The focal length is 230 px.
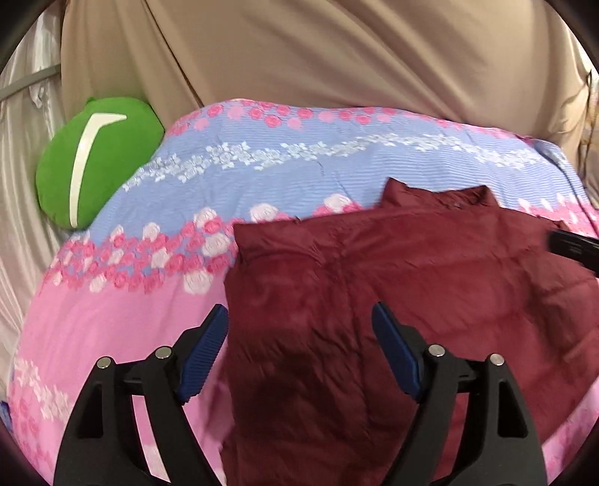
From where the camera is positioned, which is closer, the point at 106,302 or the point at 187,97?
the point at 106,302

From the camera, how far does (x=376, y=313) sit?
3.88 inches

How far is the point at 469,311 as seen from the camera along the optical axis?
14.7 centimetres

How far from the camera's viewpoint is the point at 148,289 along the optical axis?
8.97 inches

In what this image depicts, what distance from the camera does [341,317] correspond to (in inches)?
6.23

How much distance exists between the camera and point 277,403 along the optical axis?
0.410 ft

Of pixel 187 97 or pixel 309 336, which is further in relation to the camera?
pixel 187 97

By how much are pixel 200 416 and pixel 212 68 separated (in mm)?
574

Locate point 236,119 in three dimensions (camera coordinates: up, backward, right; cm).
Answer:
(25.7, -41.1, -12.5)

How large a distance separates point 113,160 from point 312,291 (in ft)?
1.656

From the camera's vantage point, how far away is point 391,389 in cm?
11.7

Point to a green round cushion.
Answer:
(94, 161)

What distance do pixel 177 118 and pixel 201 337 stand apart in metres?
0.556

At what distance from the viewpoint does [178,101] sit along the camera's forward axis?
0.414 meters

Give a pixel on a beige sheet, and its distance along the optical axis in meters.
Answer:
[337,56], 0.320 meters

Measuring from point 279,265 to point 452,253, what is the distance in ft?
0.539

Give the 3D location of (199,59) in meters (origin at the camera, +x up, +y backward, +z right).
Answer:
(0.395, -0.337, -0.209)

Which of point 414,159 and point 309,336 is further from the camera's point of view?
point 414,159

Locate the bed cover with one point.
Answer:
[94,318]

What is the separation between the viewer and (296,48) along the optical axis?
1.026ft
